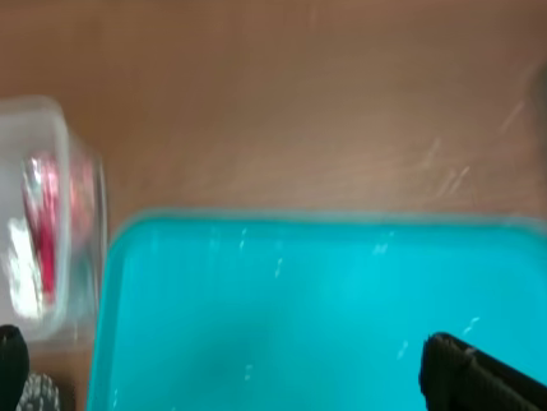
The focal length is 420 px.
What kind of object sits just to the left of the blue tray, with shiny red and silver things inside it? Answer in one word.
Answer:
Container
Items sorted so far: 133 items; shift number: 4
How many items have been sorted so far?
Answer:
So far, 133 items have been sorted.
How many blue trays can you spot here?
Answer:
Just one
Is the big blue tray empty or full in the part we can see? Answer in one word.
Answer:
Empty
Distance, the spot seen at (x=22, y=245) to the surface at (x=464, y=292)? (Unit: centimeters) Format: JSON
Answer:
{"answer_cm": 39.3}
